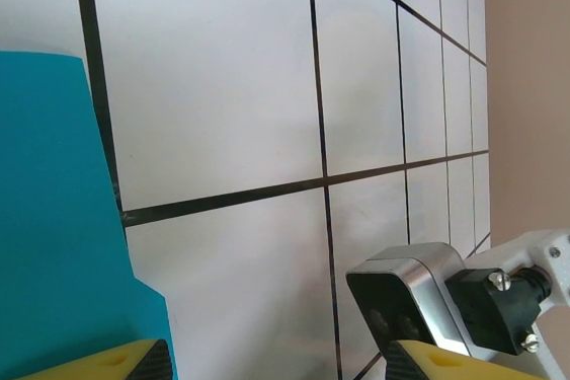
what's the in-plane offset to the teal paper seen at (46, 291) from the tool tip's line
Use centimeters. -> left: 4.8 centimeters, up: 2.2 centimeters
